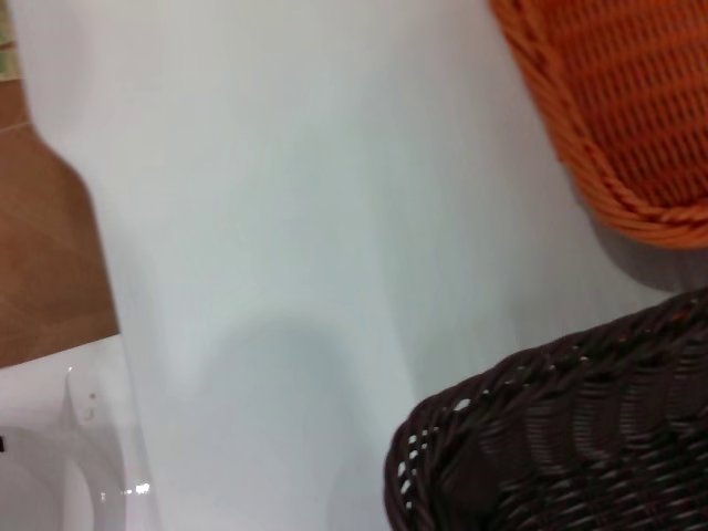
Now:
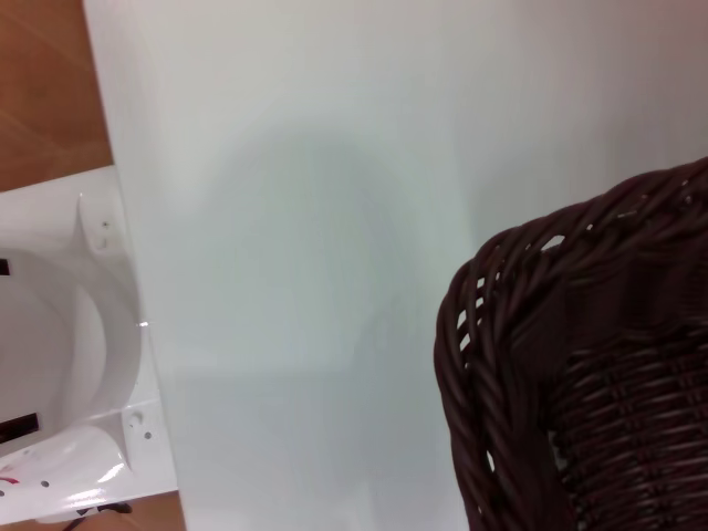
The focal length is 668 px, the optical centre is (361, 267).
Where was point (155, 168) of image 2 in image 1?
[155, 355]
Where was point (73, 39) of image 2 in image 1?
[62, 225]
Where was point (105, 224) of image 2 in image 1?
[92, 395]
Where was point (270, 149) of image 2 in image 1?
[248, 333]
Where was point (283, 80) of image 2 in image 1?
[257, 278]
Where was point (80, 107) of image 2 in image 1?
[67, 286]
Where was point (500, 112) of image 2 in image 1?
[426, 294]
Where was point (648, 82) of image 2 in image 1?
[534, 266]
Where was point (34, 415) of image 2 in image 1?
out of view
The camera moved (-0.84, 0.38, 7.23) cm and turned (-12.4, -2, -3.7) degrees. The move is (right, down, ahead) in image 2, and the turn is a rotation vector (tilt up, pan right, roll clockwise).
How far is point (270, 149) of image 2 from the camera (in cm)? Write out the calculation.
Match in image 1: (248, 333)
Lens distortion: small
With the camera's turn undone = (248, 333) rotated by (12.4, 2, 3.7) degrees = (272, 181)
Disparity in y = 181 − 149 = 32 px
Pixels from centre = 181 − 267 = -86 px
Depth = (focal length × move down − pixels from centre × move ahead) / disparity = (668 × 0.38 − (-86) × 7.23) / 32 = (253.84 − (-621.78)) / 32 = 875.62 / 32 = 27.4 cm
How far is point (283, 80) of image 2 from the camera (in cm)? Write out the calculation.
Match in image 1: (257, 278)
Lens distortion: small
With the camera's turn undone = (257, 278) rotated by (12.4, 2, 3.7) degrees = (283, 126)
Disparity in y = 126 − 80 = 46 px
Pixels from centre = 126 − 267 = -141 px
Depth = (focal length × move down − pixels from centre × move ahead) / disparity = (668 × 0.38 − (-141) × 7.23) / 46 = (253.84 − (-1019.43)) / 46 = 1273.27 / 46 = 27.7 cm
